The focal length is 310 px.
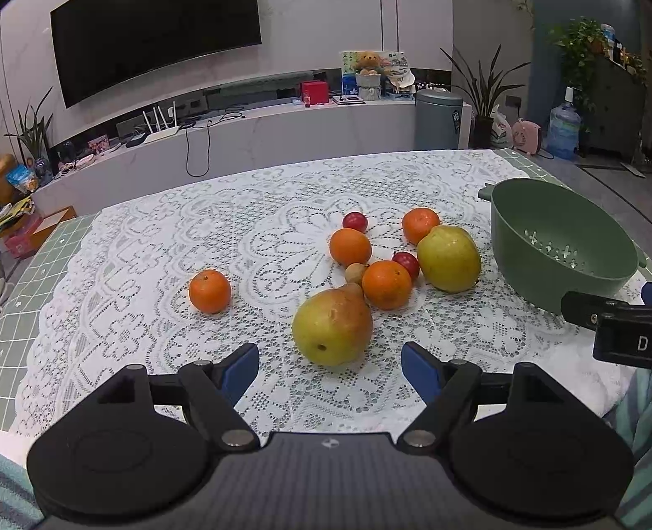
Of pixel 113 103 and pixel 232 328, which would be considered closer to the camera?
pixel 232 328

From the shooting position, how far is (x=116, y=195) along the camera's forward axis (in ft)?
4.802

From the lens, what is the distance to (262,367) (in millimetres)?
255

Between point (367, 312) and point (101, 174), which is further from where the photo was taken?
point (101, 174)

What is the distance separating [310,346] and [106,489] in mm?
193

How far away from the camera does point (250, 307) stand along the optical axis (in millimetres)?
311

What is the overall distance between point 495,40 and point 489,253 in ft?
7.059

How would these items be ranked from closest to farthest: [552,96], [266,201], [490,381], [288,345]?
[490,381] → [288,345] → [266,201] → [552,96]

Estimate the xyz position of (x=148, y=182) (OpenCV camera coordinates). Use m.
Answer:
(-0.983, -0.461, 1.478)

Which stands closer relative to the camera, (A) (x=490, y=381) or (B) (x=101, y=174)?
(A) (x=490, y=381)

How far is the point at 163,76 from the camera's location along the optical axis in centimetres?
134.1

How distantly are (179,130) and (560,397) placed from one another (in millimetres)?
1775

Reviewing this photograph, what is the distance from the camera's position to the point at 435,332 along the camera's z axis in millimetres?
271

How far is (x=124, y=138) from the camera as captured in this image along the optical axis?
1.499 metres

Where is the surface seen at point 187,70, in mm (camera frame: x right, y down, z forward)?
(-776, -1097, 1365)

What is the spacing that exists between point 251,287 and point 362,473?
11.77 inches

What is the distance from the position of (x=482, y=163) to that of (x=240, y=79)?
148.6cm

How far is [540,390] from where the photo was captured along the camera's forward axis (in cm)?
7.3

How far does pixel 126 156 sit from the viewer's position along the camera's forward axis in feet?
4.434

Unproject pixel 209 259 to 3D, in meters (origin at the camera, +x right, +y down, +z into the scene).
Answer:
(-0.149, -0.008, 0.377)

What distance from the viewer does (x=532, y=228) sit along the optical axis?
0.360 meters

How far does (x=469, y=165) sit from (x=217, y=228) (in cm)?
49.4

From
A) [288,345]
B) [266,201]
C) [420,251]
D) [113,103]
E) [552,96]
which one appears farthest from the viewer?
[552,96]
